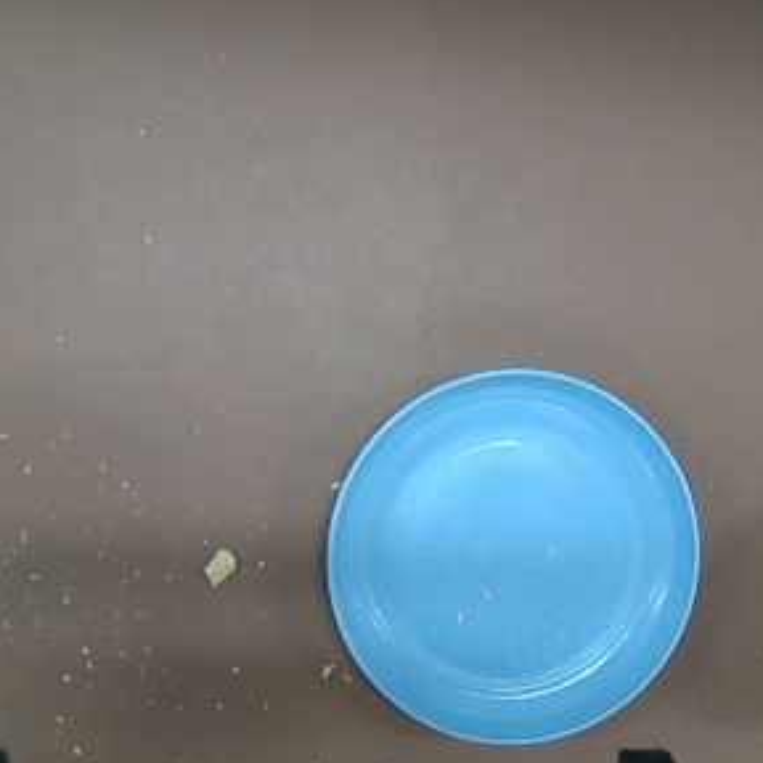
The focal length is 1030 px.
- Measure the width of the plate near 512,541 from the image. In m, please. A rough figure will do. Just the number.
= 0.20
- Estimate the camera's range to the plate near 512,541. In m, please. A rough figure will do. Just the number.
= 0.55
